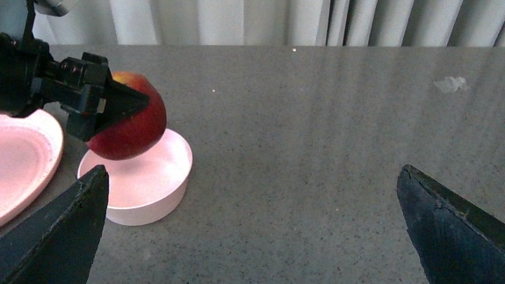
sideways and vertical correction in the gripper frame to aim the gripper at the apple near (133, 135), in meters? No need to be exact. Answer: left: 0.09m, then down: 0.12m
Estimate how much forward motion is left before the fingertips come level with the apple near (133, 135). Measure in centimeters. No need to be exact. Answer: about 18cm
